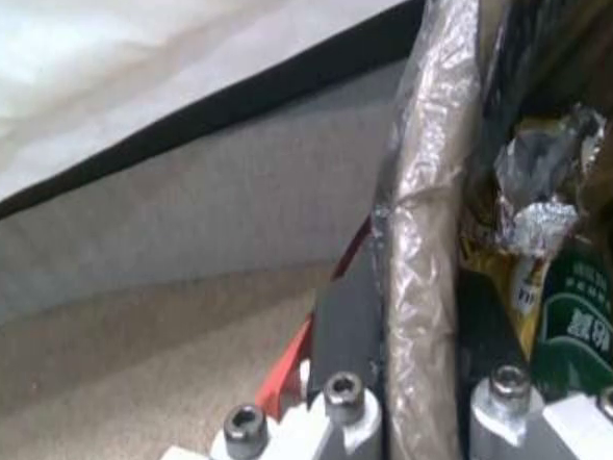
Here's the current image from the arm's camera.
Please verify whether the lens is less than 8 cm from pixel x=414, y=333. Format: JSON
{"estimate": false}

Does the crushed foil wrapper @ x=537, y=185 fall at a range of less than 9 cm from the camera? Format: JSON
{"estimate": false}

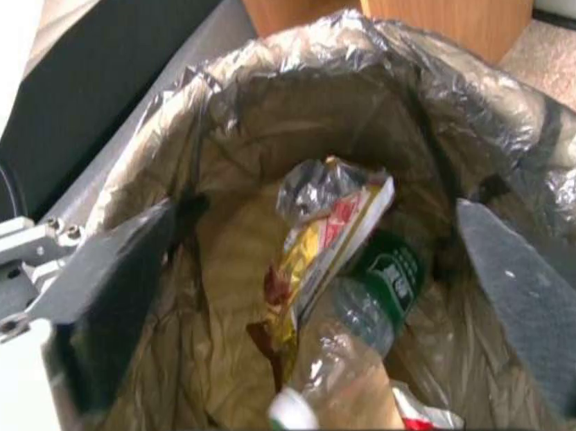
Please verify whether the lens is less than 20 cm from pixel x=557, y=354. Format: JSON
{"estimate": true}

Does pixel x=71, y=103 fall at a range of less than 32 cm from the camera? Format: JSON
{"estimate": false}

